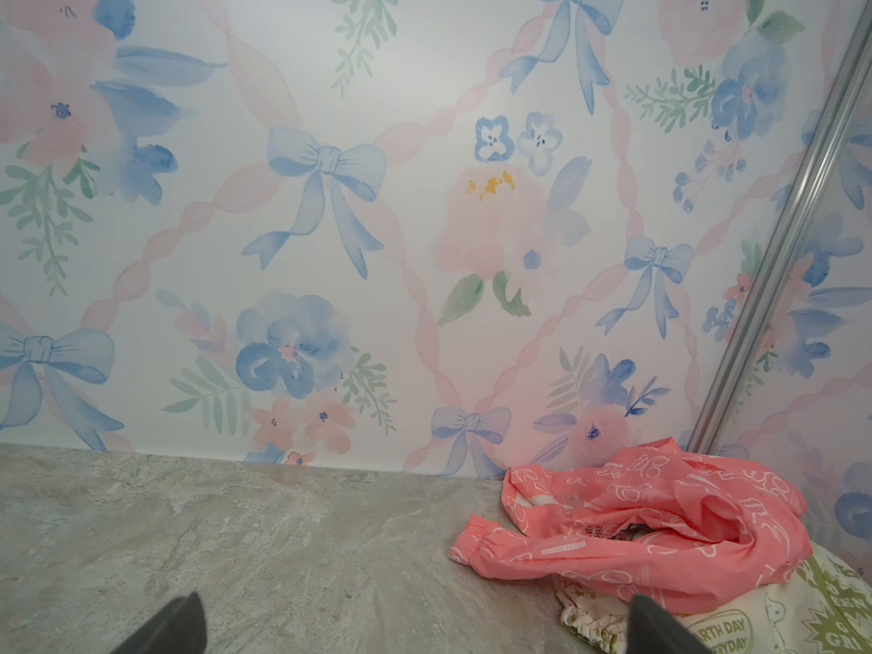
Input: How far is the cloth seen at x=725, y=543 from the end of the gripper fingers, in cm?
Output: My estimate: 41.2 cm.
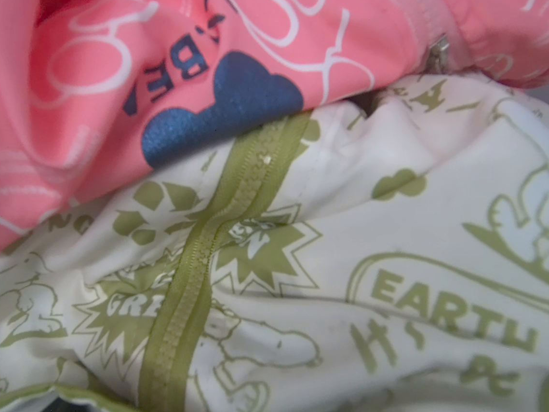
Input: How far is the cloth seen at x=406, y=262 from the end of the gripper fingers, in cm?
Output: My estimate: 6.1 cm.
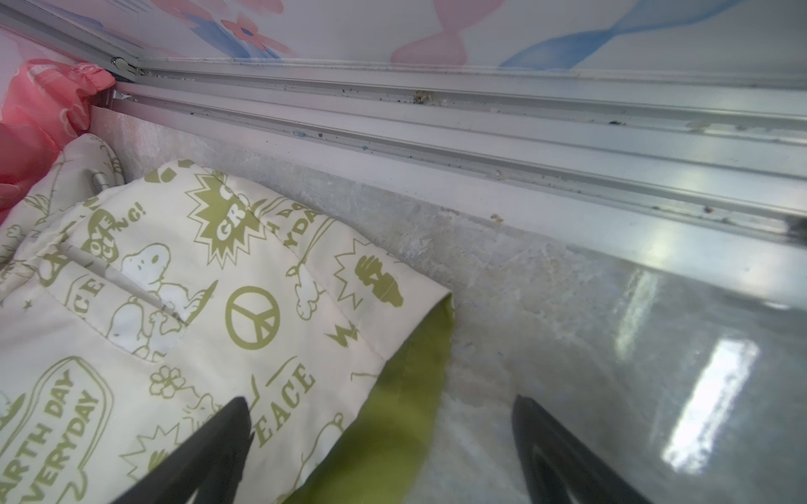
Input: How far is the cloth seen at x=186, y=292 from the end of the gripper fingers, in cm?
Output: My estimate: 12.3 cm.
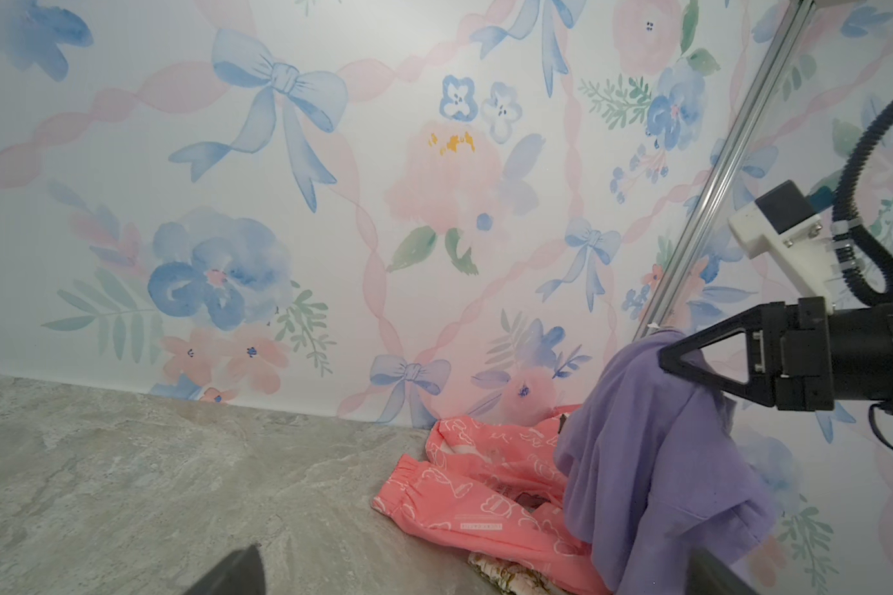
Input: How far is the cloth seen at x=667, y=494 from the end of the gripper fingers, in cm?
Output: My estimate: 29.0 cm.
